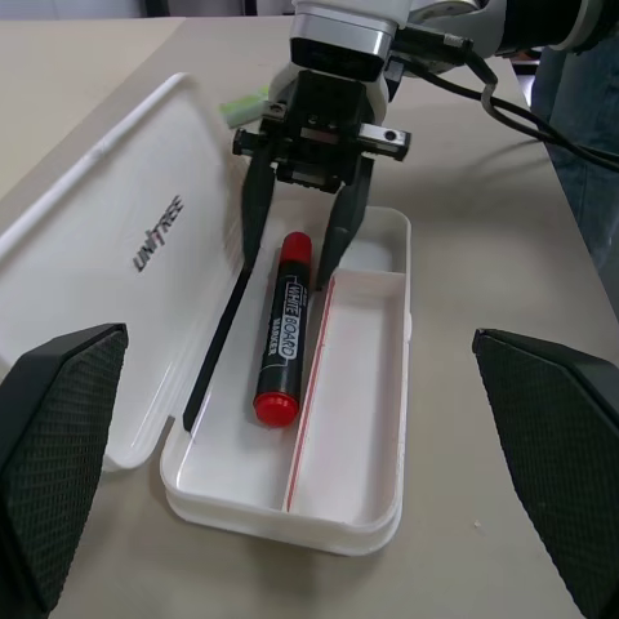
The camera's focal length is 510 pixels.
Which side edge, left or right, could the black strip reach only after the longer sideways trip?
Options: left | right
right

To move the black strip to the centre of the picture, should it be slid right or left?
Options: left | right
right

